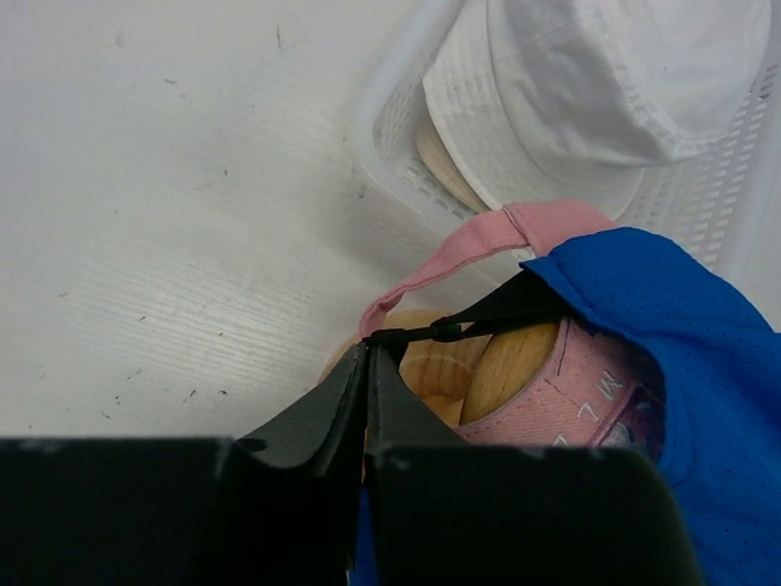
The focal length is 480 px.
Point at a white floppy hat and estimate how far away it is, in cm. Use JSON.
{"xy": [557, 97], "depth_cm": 28.4}
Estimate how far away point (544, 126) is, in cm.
30.3
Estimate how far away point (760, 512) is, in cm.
10.4
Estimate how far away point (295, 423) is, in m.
0.086
